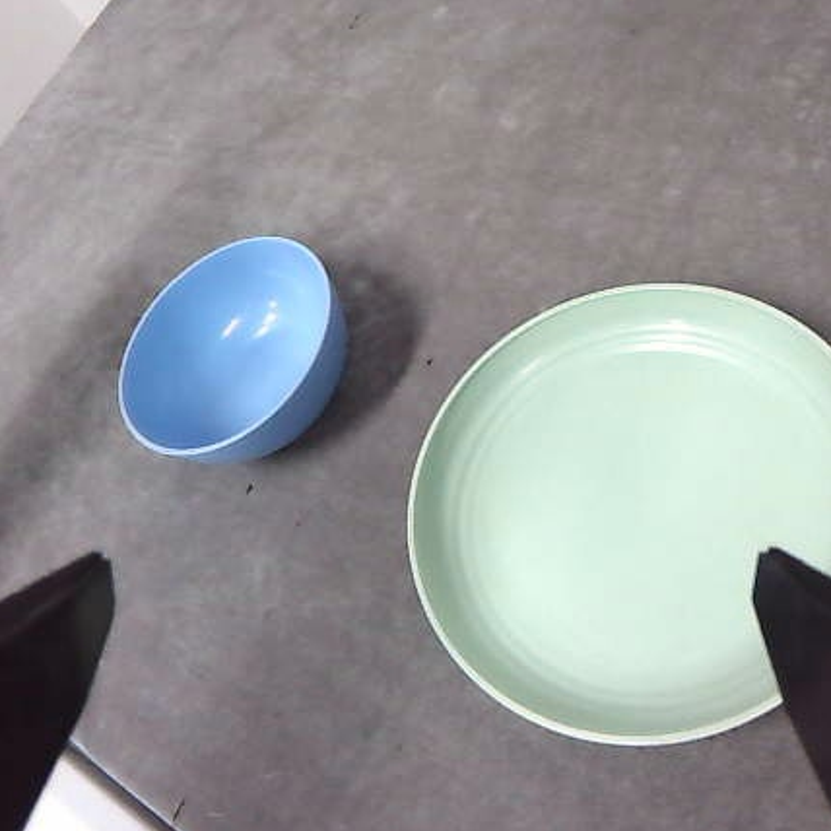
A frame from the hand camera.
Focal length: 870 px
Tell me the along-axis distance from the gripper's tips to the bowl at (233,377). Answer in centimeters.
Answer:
37 centimeters
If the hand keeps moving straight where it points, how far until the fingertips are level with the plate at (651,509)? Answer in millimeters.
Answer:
222 millimeters
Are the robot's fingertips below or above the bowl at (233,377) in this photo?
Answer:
Below
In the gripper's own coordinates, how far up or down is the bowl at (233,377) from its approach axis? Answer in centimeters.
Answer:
Down: 12 centimeters
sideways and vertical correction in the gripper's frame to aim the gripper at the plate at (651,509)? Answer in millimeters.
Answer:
Right: 93 millimeters, then down: 119 millimeters
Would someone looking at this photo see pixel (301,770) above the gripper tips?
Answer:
No
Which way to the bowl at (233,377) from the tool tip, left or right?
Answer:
Left
